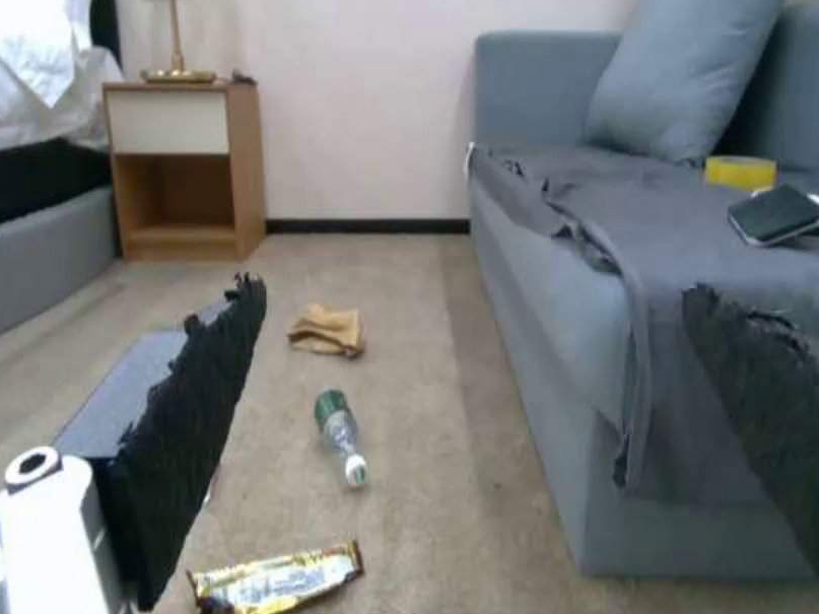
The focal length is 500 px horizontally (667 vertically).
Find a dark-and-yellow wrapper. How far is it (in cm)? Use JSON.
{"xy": [242, 594], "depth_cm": 56.9}
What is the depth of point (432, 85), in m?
1.90
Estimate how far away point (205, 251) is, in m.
1.68
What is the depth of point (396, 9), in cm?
183.9
